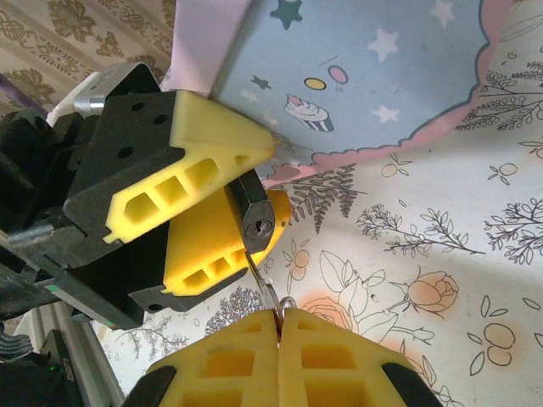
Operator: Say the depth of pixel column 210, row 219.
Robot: It's about 0.148 m away.
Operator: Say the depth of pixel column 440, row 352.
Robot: It's about 0.120 m away.
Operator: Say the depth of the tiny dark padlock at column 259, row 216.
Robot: It's about 0.120 m away.
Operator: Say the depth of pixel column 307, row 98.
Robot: It's about 0.103 m away.
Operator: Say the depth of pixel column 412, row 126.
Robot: It's about 0.094 m away.
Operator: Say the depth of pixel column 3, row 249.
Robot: It's about 0.106 m away.
